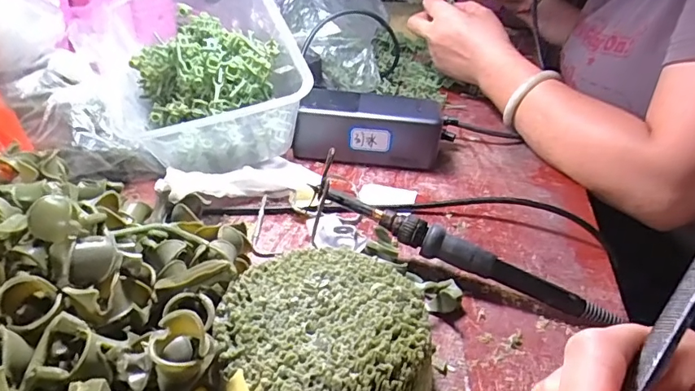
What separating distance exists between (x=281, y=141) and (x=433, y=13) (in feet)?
0.882

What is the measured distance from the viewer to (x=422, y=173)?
432mm

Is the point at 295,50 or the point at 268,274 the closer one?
the point at 268,274

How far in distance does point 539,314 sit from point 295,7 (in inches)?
16.38

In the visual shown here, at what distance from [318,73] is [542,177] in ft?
0.855

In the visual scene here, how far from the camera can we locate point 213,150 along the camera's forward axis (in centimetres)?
38.0

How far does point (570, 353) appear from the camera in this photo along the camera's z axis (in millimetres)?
146

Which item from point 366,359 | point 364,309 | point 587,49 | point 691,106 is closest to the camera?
point 366,359

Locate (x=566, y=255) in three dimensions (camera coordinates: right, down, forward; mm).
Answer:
(159, 43, 350)

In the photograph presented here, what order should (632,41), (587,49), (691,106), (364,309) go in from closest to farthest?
1. (364,309)
2. (691,106)
3. (632,41)
4. (587,49)

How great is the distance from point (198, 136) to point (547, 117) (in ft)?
1.023

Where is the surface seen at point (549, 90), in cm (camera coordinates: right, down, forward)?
(19.5, -10.1, 46.5)

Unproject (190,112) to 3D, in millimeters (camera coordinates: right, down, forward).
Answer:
(-122, -65, 377)

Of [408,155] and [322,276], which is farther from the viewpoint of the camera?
[408,155]

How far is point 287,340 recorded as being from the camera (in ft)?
0.706

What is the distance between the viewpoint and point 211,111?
37.3 centimetres

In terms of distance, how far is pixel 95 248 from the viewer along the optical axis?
21.9 cm

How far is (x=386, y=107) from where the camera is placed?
0.429m

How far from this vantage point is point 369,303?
0.235 metres

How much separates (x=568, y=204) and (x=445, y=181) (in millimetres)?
104

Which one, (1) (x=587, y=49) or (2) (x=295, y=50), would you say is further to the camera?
(1) (x=587, y=49)

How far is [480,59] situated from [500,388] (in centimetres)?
37.1

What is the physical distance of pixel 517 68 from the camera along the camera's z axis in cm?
48.7
